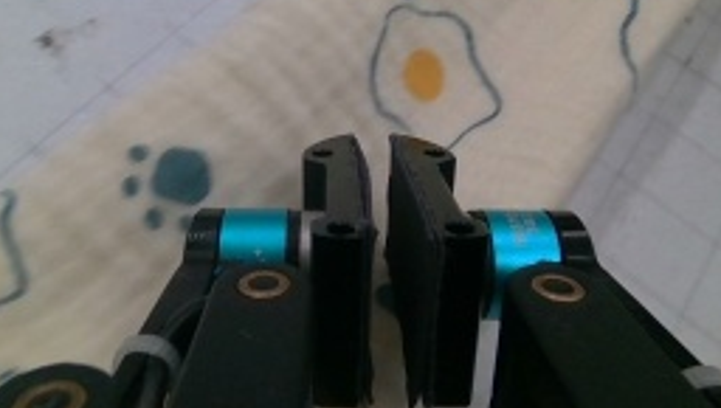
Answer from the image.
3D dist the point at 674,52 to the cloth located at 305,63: 11 cm
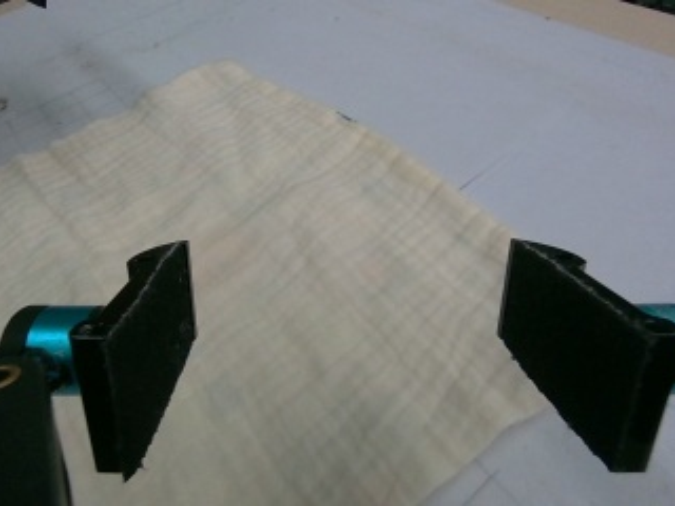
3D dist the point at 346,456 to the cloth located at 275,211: 12 cm
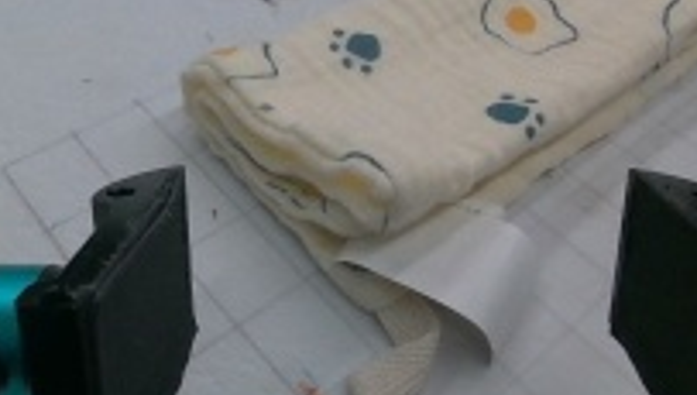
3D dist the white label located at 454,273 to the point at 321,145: 4 cm
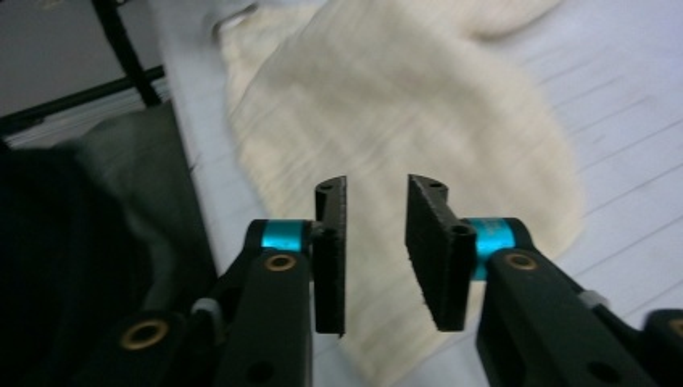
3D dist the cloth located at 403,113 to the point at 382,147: 3 cm
